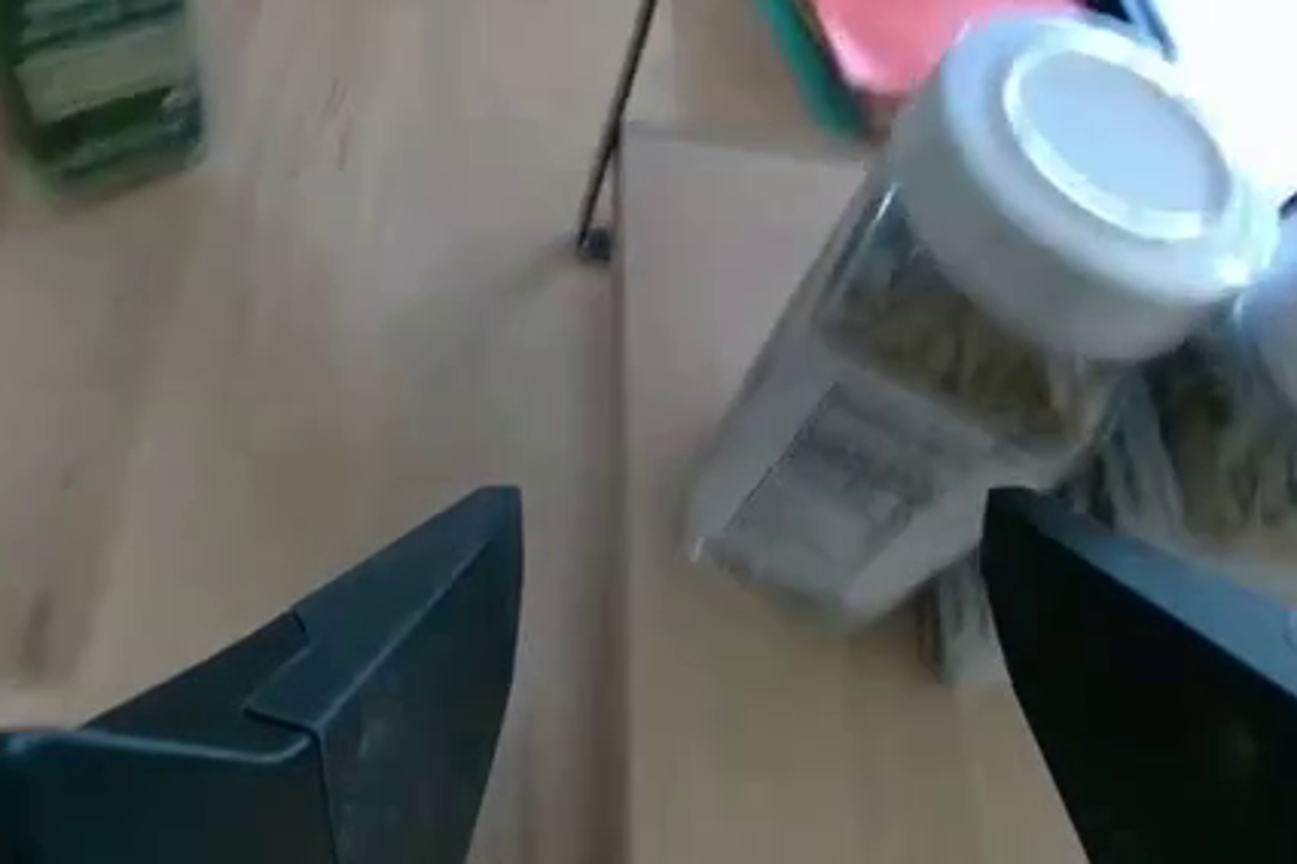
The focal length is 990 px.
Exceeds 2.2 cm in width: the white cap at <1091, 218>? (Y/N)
Y
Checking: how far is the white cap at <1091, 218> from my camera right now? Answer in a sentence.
The photo places the white cap at <1091, 218> at a depth of 10.8 cm.
